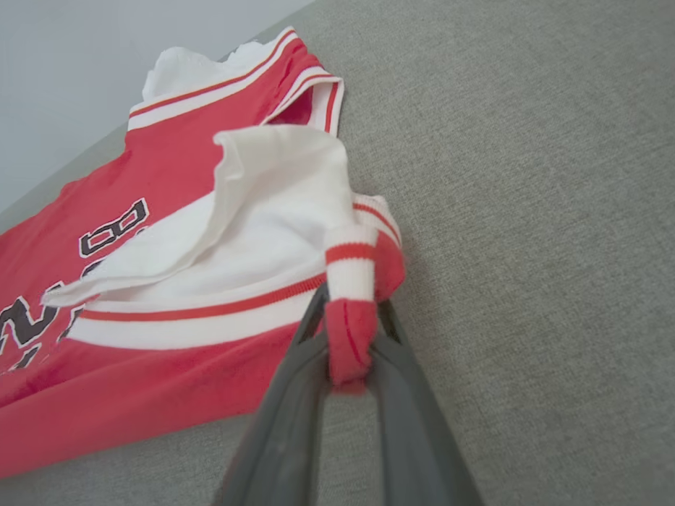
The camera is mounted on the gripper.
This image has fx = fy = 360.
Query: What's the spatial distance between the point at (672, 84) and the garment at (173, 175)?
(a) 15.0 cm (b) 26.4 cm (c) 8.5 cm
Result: b
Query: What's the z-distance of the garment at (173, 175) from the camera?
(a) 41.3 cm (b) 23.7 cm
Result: b
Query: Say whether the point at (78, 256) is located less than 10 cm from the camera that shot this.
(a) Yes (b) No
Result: b
